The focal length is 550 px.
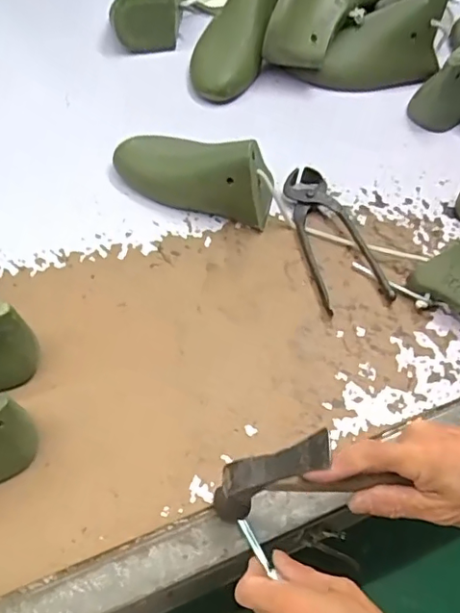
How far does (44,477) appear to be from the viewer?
0.411 meters

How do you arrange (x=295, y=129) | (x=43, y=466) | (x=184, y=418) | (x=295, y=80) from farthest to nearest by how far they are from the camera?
(x=295, y=80) > (x=295, y=129) > (x=184, y=418) > (x=43, y=466)

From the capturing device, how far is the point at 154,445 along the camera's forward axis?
44.3 centimetres

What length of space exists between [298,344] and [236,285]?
83 millimetres

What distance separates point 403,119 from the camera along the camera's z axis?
0.681 m

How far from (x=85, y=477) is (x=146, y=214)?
0.919 feet

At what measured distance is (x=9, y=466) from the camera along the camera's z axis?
39.2 cm

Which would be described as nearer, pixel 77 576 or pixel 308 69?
pixel 77 576

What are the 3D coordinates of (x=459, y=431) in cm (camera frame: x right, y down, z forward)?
(15.0, 8.3, 35.8)

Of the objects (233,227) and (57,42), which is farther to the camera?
(57,42)

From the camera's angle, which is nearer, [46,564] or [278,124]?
[46,564]

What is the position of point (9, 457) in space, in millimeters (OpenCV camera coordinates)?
(-165, 113, 388)

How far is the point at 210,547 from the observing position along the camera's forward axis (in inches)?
15.63

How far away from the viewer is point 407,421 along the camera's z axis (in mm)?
477

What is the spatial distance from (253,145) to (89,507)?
35.4 centimetres

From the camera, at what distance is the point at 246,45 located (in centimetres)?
68.0

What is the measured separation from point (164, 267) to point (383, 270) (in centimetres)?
21.9

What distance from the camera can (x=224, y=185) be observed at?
549 mm

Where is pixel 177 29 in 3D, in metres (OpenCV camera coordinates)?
(-0.066, -0.331, 0.722)

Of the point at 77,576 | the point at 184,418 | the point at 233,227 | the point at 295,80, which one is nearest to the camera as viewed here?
the point at 77,576

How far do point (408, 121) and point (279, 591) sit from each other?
0.546 metres

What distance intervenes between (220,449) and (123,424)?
3.36 inches

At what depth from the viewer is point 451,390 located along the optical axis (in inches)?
19.62
